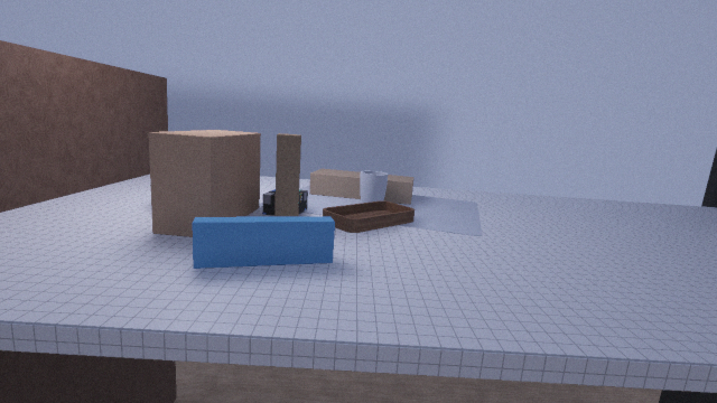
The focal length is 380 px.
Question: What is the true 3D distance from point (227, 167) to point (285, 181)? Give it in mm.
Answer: 97

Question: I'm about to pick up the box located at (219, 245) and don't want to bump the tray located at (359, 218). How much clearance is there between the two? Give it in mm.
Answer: 124

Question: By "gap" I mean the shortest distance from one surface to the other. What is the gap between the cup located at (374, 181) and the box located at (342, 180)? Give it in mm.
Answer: 16

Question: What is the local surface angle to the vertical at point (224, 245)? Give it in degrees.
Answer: 0

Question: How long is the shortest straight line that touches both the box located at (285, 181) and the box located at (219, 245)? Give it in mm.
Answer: 159

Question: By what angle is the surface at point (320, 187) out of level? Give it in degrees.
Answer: 90

